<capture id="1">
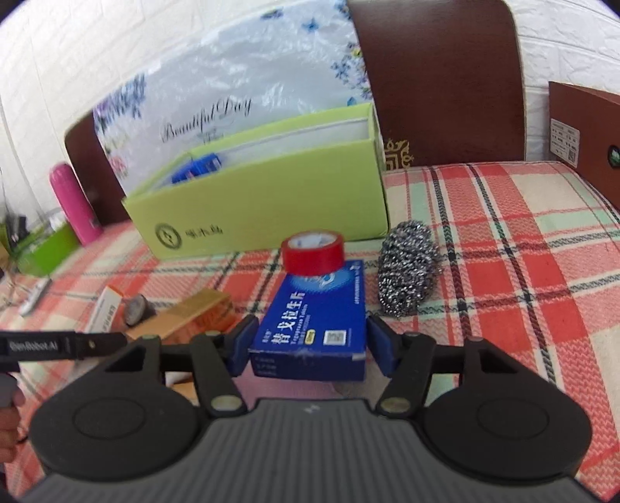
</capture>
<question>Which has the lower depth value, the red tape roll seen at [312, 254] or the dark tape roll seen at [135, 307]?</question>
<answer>the red tape roll</answer>
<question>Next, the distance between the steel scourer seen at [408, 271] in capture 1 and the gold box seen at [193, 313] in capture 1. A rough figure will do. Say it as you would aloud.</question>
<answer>six inches</answer>
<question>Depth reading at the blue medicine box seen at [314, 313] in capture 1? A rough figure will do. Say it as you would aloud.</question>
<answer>five inches</answer>
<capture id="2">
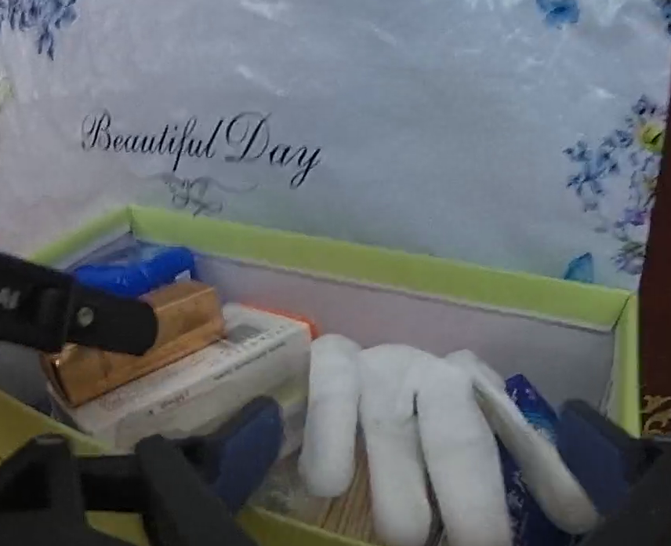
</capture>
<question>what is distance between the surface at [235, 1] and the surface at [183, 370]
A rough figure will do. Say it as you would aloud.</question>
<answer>seven inches</answer>
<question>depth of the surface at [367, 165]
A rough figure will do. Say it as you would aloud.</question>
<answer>eleven inches</answer>
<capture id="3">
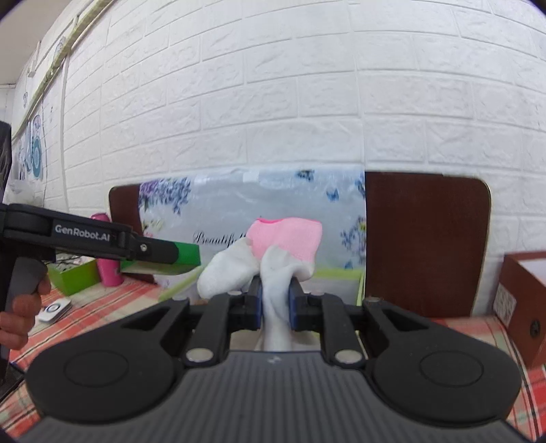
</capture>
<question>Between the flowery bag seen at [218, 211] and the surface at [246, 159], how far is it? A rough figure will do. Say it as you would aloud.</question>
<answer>four inches</answer>
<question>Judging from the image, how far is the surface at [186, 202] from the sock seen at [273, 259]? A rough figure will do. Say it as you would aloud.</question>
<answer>fifteen inches</answer>
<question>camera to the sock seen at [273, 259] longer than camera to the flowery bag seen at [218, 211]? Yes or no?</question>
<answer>no</answer>
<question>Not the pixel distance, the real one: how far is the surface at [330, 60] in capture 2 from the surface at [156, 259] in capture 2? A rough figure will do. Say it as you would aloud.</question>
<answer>five inches</answer>
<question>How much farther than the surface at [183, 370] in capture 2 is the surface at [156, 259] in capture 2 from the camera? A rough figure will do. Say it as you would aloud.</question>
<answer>three inches</answer>
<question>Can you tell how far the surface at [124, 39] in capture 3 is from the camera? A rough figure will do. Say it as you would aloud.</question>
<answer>twenty inches</answer>
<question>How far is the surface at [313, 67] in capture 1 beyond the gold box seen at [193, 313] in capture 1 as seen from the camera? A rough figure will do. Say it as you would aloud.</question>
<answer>five inches</answer>
